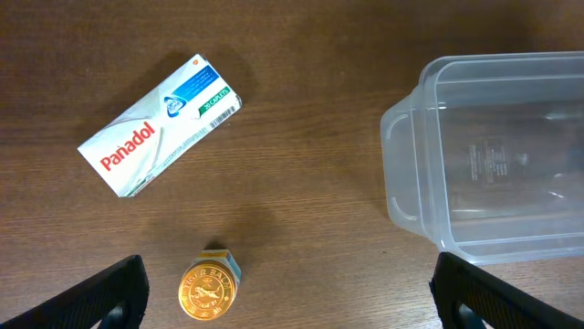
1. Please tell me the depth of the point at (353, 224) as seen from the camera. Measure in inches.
Looks like 10.8 in.
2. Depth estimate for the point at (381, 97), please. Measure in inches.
Somewhere near 11.3 in.
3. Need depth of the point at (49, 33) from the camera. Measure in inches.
The depth is 10.0 in.
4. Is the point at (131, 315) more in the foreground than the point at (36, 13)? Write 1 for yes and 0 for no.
1
